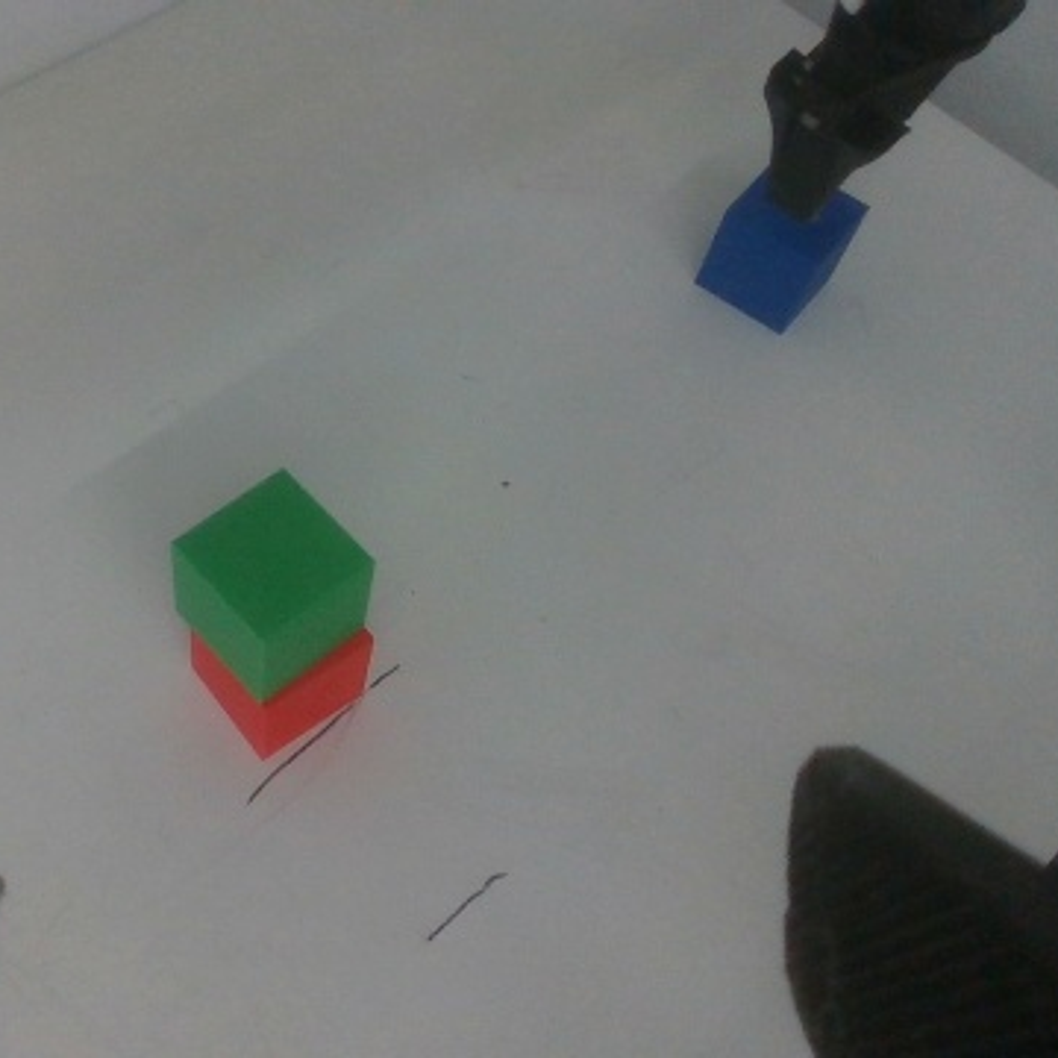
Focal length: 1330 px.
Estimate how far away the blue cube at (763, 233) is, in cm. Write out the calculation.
Physical size: about 5.5 cm
Edge pixels: (726, 211), (830, 273)
Size in the image = sqrt((830 - 726)^2 + (273 - 211)^2) = 121 px
Depth = focal length * physical size / size in the image = 1330 * 5.5 / 121 = 60.5 cm
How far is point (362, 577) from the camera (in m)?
0.435
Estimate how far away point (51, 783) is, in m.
0.511
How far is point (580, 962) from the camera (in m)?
0.483
